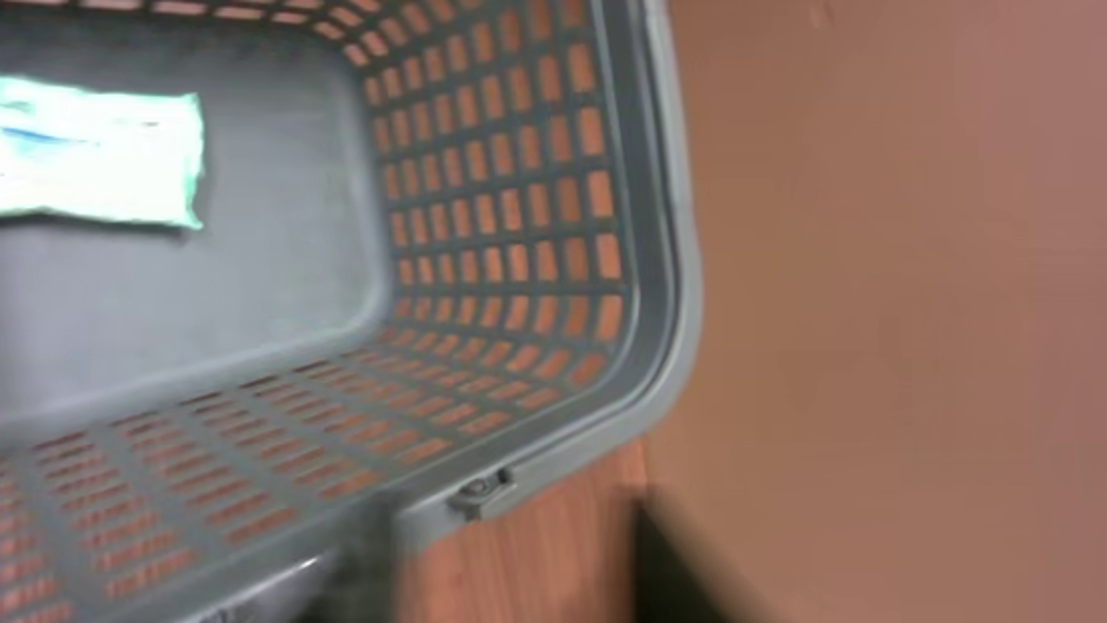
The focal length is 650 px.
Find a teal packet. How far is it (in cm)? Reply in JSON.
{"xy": [69, 151], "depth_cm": 36.1}
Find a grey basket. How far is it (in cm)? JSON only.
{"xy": [411, 333], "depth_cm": 45.6}
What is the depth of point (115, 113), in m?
0.377
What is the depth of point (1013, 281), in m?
0.485
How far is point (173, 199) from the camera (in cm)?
39.4
